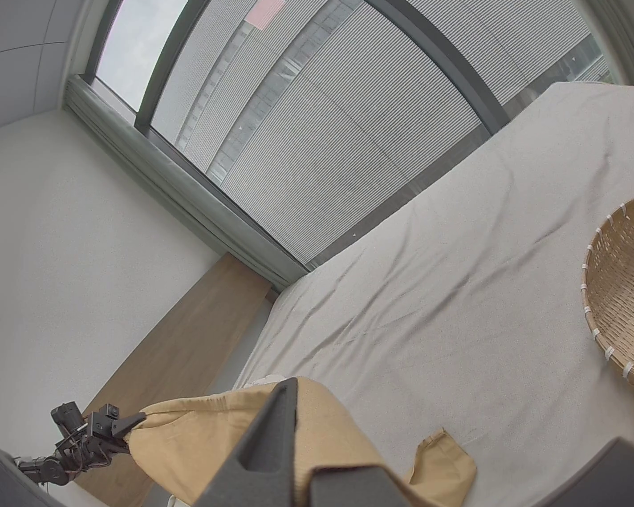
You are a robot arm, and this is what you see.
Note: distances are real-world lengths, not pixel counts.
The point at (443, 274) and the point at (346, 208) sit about 86.4 cm from each other.
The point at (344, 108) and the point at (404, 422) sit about 126.2 cm from each other.
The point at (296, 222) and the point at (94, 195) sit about 133.2 cm from each other.
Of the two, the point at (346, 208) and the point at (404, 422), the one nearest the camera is the point at (404, 422).
